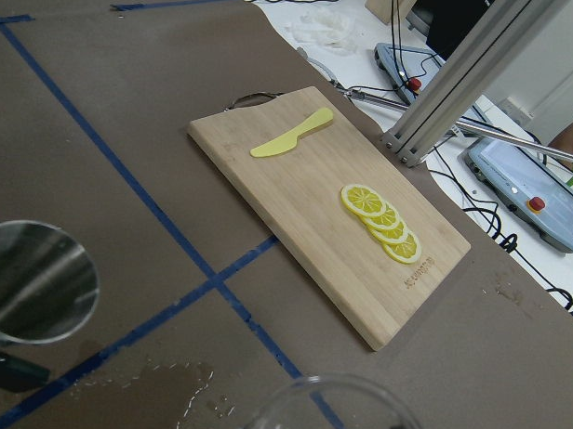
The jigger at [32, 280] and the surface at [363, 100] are 80 cm apart.
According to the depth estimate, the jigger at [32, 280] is 20 cm from the camera.
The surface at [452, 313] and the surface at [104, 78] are 51 cm apart.
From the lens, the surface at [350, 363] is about 42 cm away.
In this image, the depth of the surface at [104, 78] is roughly 52 cm.
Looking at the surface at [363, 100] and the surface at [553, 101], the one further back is the surface at [553, 101].
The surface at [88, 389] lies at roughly 32 cm from the camera.
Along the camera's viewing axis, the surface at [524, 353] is 53 cm out.
